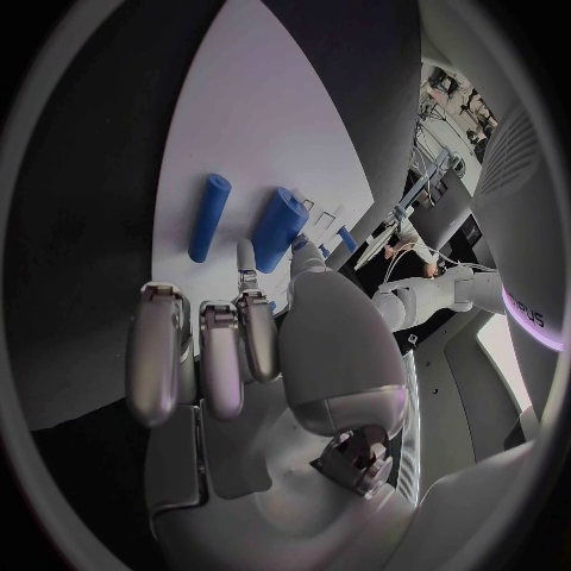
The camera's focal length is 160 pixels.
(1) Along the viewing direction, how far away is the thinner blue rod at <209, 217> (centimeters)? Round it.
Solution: About 8 cm.
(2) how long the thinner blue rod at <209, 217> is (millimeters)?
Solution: Roughly 49 mm at its longest.
